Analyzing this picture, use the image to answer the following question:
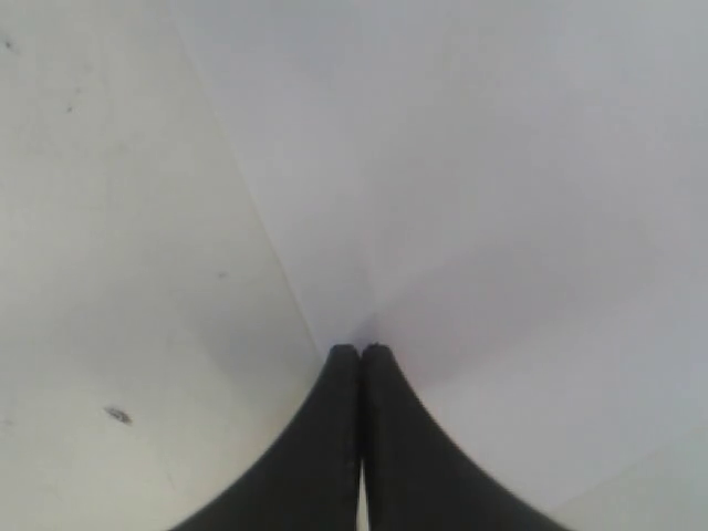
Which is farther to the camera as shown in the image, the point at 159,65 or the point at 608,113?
the point at 608,113

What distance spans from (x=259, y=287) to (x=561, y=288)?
7.5 centimetres

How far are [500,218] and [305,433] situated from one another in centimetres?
7.2

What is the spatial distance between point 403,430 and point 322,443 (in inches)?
0.49

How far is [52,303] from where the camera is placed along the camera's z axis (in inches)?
4.20

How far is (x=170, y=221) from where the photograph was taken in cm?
11.0

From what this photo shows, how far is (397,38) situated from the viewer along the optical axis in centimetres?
11.5

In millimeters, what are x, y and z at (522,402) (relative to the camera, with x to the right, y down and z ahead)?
(43, 41, 140)

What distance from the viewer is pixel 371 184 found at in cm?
11.9

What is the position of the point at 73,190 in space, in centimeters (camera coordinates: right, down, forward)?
(-5.3, -0.9, 10.4)

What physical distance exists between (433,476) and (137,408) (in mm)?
71

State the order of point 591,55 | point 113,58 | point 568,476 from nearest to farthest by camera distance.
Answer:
point 113,58
point 591,55
point 568,476

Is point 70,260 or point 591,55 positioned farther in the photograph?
point 591,55

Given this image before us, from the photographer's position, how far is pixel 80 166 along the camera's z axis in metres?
0.104

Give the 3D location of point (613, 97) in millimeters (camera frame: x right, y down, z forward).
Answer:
(62, -34, 130)

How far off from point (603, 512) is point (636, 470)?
1.5 cm

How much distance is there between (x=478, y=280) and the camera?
0.426 feet

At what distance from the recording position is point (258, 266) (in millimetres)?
116

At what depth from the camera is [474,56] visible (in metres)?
0.120

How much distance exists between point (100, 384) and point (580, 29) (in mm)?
130

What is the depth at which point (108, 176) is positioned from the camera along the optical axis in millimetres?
105

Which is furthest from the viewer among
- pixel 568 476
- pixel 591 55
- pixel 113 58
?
pixel 568 476

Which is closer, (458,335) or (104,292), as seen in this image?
(104,292)
